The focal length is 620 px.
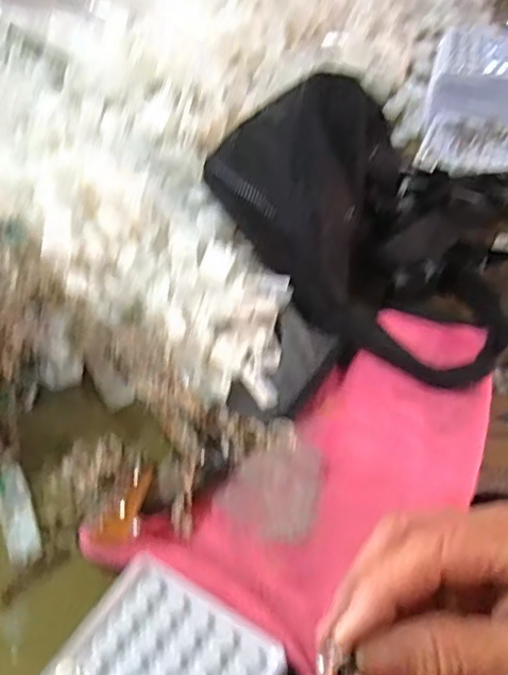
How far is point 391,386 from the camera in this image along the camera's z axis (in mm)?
427

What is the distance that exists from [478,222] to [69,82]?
16.98 inches

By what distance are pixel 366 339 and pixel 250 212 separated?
14.4 centimetres

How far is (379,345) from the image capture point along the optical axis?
1.460ft

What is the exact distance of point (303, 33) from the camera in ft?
2.279

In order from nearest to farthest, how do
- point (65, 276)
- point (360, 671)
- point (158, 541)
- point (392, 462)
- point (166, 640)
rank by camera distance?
1. point (360, 671)
2. point (166, 640)
3. point (158, 541)
4. point (392, 462)
5. point (65, 276)

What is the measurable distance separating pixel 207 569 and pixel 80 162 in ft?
1.022

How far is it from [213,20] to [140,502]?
21.66 inches

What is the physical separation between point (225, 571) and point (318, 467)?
9.1 centimetres

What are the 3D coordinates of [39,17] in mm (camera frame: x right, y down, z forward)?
(-238, -355, 726)

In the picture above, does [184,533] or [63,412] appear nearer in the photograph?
[184,533]

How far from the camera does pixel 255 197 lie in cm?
50.2

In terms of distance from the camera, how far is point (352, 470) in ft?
1.274

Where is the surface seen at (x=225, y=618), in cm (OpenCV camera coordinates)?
(-1.5, 14.6, 31.4)

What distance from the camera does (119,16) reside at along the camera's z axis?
0.739m

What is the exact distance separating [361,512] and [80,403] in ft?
0.683

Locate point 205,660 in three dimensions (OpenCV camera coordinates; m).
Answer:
(-0.024, 0.163, 0.302)

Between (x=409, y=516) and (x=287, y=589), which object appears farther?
(x=287, y=589)

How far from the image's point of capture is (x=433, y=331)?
1.501ft

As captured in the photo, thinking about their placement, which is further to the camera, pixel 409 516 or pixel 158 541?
pixel 158 541

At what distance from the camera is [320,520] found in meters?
0.369

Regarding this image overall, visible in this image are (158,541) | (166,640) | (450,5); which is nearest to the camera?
(166,640)

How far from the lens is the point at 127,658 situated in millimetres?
300
